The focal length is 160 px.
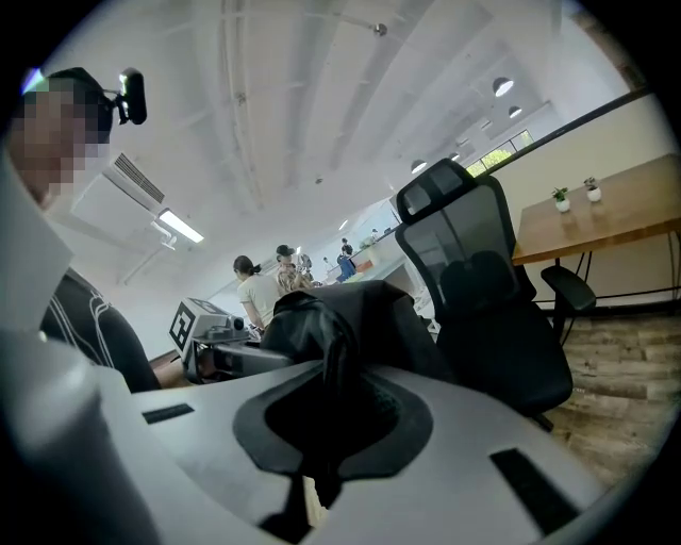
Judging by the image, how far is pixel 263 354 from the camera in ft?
0.503

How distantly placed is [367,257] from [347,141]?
9.652ft

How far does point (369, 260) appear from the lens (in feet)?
6.698

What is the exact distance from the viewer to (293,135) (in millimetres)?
2285

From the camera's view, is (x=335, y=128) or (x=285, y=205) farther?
(x=285, y=205)

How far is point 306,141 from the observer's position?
2.560 m

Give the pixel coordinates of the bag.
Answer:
(351,309)

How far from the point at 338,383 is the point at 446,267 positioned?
76.9 centimetres

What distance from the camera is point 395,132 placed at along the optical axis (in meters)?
3.120

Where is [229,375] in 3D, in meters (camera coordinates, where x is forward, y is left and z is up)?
(0.152, 0.135, -0.123)

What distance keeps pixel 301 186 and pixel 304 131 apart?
143.4 centimetres

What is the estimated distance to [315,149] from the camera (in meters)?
2.875

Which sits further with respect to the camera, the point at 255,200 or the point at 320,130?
the point at 255,200

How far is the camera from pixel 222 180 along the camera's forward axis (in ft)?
7.247

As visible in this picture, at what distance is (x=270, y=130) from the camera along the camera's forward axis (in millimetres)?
1929

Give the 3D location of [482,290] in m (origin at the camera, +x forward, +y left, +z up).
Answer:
(0.573, -0.626, -0.073)

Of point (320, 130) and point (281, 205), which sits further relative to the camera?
point (281, 205)

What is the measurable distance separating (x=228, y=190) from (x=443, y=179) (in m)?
3.446
